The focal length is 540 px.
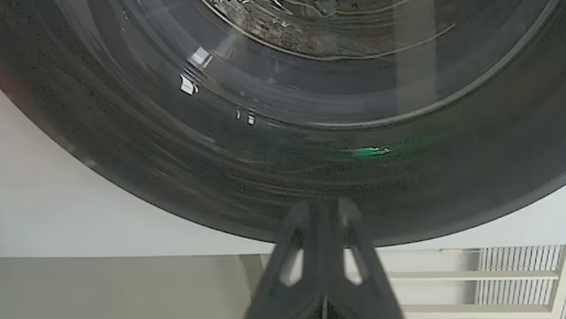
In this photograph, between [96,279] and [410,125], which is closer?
[410,125]

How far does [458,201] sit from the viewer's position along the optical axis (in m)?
0.390

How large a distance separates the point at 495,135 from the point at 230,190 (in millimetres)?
196

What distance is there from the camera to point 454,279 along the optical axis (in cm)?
162.4

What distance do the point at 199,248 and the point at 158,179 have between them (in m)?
0.135

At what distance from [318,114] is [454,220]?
127 mm

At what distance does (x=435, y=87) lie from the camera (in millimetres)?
375

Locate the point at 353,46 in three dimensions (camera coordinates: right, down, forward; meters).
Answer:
(0.051, -0.082, 0.391)

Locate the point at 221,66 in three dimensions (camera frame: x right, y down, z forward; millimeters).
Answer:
(-46, -68, 401)

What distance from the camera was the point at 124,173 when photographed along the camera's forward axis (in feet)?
1.351

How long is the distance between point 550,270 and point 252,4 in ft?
4.971

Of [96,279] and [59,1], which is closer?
[59,1]

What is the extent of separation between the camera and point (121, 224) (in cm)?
51.7

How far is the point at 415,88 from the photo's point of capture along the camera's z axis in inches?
15.00

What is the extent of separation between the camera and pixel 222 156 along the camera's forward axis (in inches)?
15.81

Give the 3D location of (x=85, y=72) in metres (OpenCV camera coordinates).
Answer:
(-0.133, -0.059, 0.369)

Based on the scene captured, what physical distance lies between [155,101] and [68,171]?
0.144 m

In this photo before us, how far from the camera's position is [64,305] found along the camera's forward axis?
84.6 cm

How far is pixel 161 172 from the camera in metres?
0.408

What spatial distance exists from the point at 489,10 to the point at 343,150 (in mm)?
140
